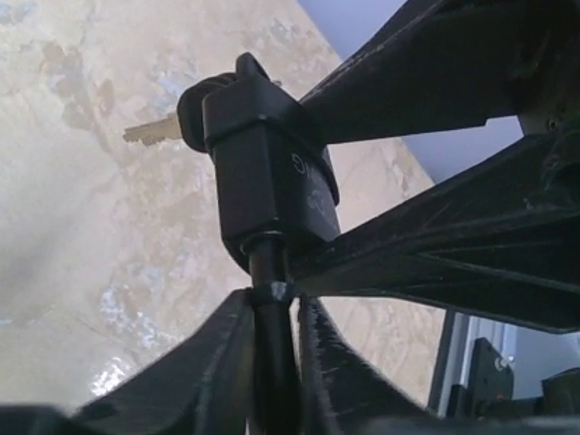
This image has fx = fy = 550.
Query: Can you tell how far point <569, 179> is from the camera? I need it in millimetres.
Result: Around 102 millimetres.
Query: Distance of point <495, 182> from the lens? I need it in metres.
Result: About 0.113 metres.
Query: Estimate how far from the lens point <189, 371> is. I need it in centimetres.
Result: Around 9.1 centimetres.
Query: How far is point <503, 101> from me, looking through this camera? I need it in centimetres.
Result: It's 17.5 centimetres away.
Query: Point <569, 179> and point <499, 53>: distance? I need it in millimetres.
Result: I get 69 millimetres.
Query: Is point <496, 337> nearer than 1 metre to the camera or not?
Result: yes
